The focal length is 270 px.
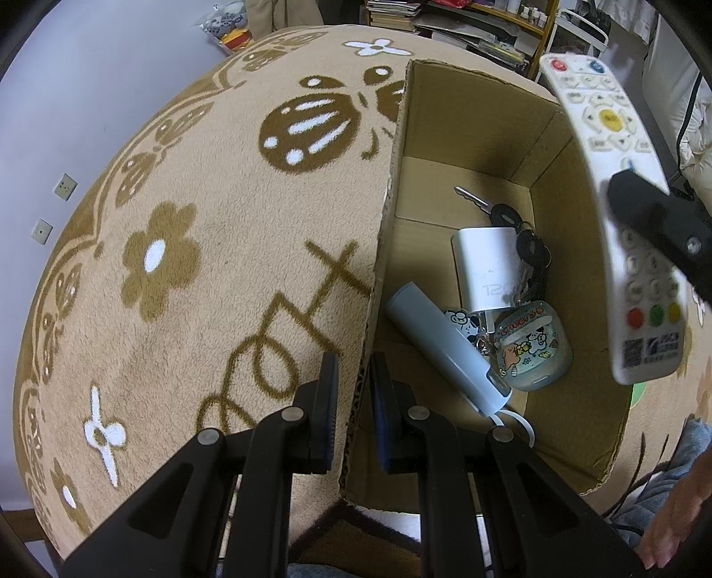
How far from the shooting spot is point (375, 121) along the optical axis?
24.3cm

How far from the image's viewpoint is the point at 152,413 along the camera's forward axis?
17.9 cm

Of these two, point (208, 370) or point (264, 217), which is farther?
point (264, 217)

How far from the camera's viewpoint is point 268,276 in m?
0.21

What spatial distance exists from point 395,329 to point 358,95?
10.10 inches

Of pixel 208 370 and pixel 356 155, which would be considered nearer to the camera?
pixel 208 370

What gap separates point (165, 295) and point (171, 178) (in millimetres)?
144

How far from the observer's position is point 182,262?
21.4 cm

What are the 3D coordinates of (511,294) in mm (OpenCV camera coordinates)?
(112, 3, 170)

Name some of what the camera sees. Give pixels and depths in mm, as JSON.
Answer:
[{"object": "beige patterned rug", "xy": [187, 214], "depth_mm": 227}, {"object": "cartoon-print earbud case", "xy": [532, 347], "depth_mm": 140}, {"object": "pale blue tube", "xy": [438, 347], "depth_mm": 165}, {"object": "white charger", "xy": [487, 269], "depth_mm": 176}, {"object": "open cardboard box", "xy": [459, 116], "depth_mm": 166}]

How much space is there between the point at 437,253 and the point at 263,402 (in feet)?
0.57

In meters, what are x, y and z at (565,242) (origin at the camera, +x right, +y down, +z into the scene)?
(0.161, -0.036, 0.159)

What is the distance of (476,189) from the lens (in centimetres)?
21.7

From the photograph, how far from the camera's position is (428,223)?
0.21m

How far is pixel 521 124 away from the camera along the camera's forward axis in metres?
0.15

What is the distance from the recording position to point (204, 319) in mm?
201

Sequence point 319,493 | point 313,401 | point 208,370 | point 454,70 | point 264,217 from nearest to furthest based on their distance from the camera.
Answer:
1. point 313,401
2. point 454,70
3. point 319,493
4. point 208,370
5. point 264,217

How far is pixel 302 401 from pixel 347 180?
0.627 ft
